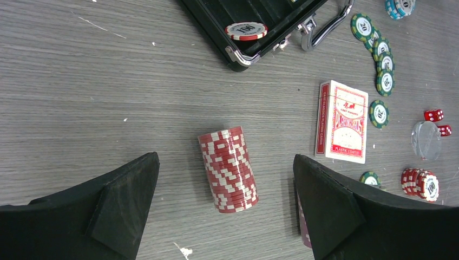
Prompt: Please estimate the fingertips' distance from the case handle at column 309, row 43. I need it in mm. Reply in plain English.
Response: The gap from the gripper tips to the case handle at column 309, row 43 is around 187 millimetres.

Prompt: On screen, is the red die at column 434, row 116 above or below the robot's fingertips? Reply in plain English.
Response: In the 2D image, the red die at column 434, row 116 is above the robot's fingertips.

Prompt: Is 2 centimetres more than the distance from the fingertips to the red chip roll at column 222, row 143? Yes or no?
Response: no

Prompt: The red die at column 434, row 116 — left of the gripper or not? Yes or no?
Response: no

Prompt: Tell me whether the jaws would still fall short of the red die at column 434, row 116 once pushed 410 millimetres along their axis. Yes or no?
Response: no

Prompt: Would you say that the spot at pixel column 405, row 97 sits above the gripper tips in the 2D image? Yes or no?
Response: Yes.

